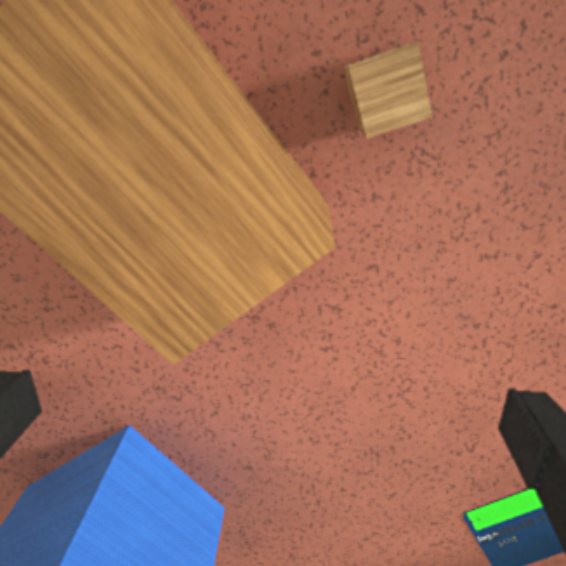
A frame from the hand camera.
Counting only the direction the gripper points, the cube near column 389, row 91 is ahead of the jaw tips by 2 inches.
Relative to the gripper, the cube near column 389, row 91 is on the right.
Counting only the direction the gripper points, the card is ahead of the jaw tips by 3 inches.
The TCP must translate sideways to align with the card, by 4 inches right.
To touch the block near column 127, row 162, the robot must shift its gripper 1 inch left, 2 inches up and 1 inch forward.
In the gripper's camera frame, the direction toward the block near column 99, row 546 is down.
The planar move that aligns the end effector with the point at column 47, row 424 is 4 inches left and 2 inches down.
From the wrist cam's viewpoint, getting the tool on the cube near column 389, row 91 means going up.
